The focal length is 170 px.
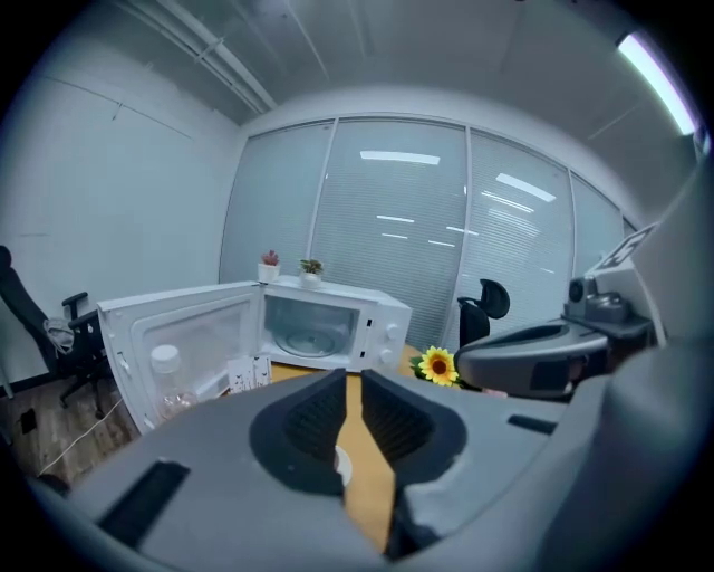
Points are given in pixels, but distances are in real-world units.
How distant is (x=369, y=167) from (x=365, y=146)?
0.204m

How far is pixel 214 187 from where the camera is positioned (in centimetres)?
127.0

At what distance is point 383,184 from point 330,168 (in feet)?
1.505

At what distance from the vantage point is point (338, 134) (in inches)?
45.06

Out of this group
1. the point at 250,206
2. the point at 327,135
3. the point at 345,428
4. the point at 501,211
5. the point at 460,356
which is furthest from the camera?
the point at 250,206

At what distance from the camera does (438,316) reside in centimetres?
110.3

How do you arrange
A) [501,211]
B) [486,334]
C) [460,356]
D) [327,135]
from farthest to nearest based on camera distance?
[327,135], [501,211], [486,334], [460,356]

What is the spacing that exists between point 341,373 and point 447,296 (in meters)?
1.172

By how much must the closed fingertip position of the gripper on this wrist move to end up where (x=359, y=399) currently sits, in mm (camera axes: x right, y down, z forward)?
(2, 250, 293)

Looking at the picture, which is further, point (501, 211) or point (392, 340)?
point (501, 211)

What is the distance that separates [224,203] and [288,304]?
5.332 feet

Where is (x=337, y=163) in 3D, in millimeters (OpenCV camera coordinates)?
(-149, -988, 1171)

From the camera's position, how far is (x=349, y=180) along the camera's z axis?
1165 mm

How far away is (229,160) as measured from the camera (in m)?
1.310

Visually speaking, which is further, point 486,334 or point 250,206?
point 250,206

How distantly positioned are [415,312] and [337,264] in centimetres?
66.4

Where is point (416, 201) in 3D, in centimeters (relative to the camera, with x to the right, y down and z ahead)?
(42.8, -60.1, 107.7)

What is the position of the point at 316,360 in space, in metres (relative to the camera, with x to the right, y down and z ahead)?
(-0.120, 0.222, 0.475)

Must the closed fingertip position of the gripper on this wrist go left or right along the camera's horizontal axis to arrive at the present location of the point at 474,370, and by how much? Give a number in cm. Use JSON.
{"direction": "right", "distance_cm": 7.2}

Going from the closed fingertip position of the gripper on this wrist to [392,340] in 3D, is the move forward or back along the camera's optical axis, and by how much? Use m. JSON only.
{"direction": "forward", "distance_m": 0.348}

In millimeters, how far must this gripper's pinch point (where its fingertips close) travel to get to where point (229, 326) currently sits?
367

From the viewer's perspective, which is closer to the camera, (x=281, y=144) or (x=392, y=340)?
(x=392, y=340)

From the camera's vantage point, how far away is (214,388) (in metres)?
0.265

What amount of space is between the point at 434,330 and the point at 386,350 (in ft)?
2.698

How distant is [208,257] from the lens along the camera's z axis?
1374mm

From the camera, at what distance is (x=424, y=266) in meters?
1.103

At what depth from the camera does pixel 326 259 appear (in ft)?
4.109
